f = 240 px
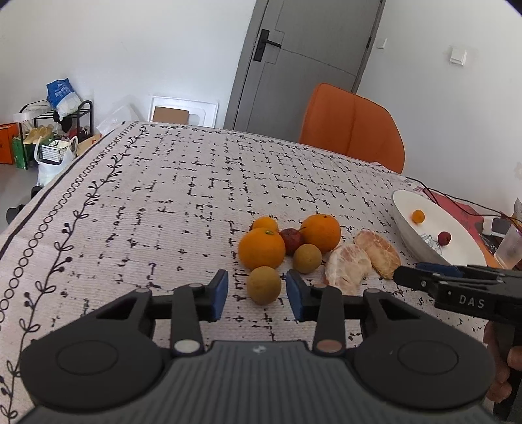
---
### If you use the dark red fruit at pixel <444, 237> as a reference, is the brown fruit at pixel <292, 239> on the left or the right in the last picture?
left

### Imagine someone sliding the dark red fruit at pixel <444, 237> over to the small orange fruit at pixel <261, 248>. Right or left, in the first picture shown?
left

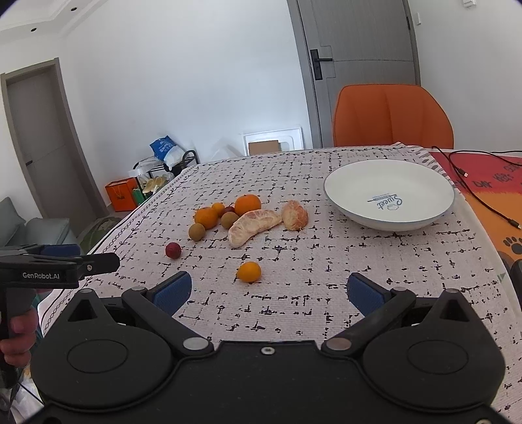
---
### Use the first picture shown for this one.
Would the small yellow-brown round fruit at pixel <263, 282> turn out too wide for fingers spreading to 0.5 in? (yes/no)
yes

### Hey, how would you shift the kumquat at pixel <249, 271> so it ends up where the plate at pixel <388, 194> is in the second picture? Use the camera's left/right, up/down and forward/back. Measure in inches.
right 8.7 in, up 3.8 in, forward 3.9 in

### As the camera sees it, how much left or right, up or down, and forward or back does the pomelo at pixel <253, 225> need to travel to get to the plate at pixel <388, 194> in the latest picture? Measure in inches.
right 8.7 in, up 1.9 in, forward 0.5 in

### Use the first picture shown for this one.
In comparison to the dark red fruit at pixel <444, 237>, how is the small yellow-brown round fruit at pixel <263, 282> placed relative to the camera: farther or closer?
closer

